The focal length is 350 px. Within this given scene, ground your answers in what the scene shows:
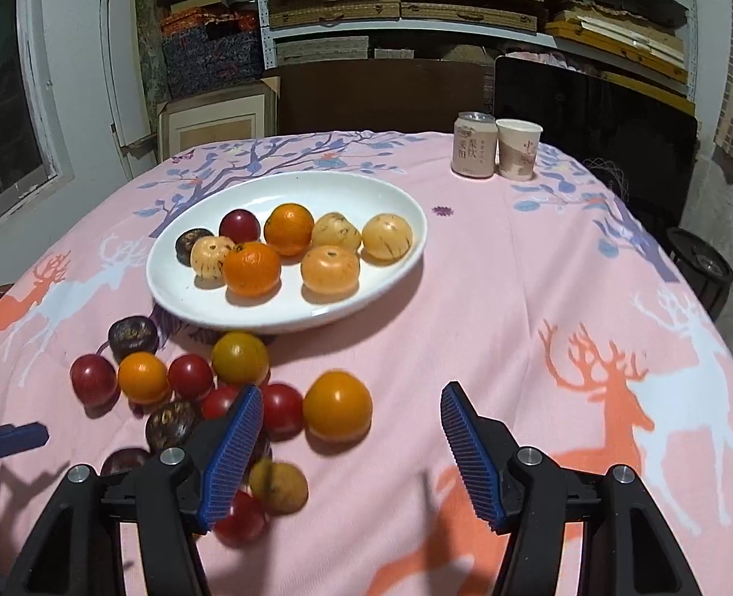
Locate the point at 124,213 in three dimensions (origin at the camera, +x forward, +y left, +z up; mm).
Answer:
(423, 371, 132)

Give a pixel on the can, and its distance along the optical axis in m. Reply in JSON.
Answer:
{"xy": [474, 153], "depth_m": 0.441}

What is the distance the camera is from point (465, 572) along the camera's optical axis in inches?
4.65

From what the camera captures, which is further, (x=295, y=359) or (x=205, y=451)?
(x=295, y=359)

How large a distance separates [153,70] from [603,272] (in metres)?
1.919

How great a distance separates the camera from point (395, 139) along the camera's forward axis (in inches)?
23.38

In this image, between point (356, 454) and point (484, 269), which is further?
point (484, 269)

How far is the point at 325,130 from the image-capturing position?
4.237 feet

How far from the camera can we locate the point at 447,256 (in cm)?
31.4

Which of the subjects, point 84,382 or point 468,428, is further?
point 84,382

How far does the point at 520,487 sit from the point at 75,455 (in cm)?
26.0

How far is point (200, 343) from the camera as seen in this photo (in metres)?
0.236

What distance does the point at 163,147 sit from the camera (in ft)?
4.394

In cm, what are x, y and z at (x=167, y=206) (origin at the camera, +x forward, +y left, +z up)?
(43.6, 29.4, 13.7)

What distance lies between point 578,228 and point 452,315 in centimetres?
21.2

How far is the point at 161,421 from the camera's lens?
163mm

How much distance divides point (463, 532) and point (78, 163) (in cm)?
164.9

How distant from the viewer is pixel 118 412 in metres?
0.187
